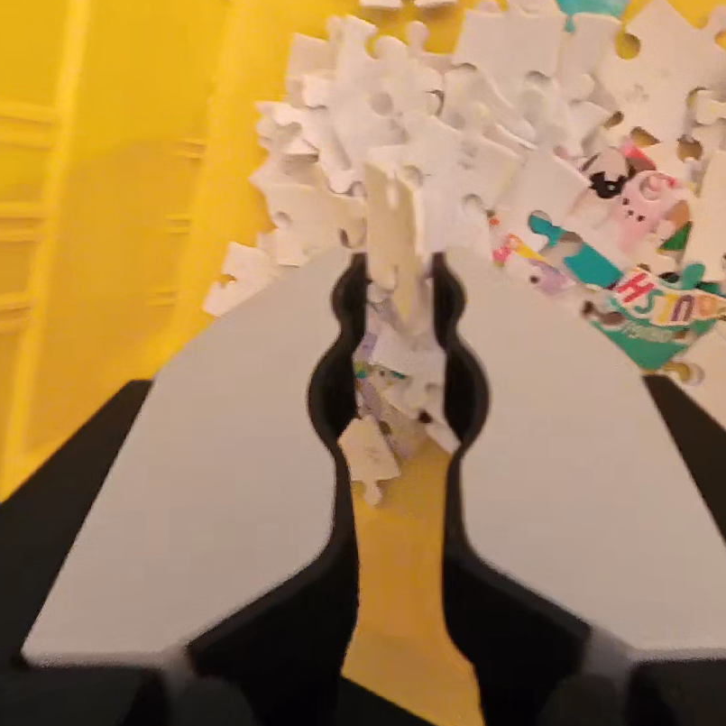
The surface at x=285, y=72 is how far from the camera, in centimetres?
Close to 20.1 centimetres.
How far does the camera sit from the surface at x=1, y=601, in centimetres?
I'd say 7.3 centimetres.
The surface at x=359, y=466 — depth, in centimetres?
The surface at x=359, y=466 sits about 21.5 centimetres away.
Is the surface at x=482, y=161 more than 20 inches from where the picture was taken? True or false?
false
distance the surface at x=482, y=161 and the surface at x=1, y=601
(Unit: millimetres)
It's about 122 millimetres.
